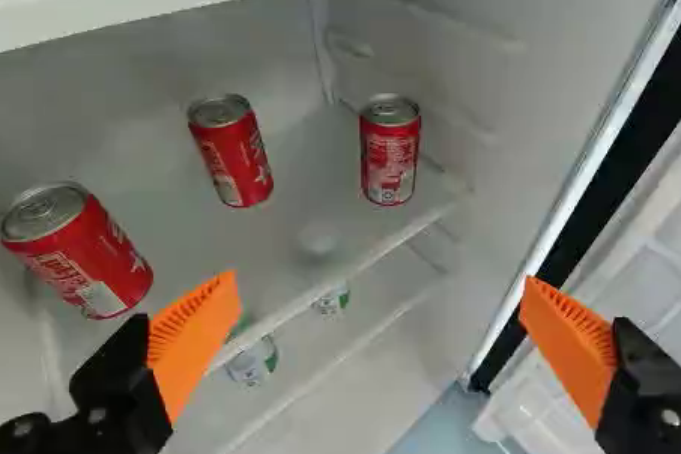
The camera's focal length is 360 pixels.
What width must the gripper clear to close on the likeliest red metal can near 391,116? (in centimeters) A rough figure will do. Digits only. 5
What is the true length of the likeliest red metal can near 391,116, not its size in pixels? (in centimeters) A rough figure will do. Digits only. 11
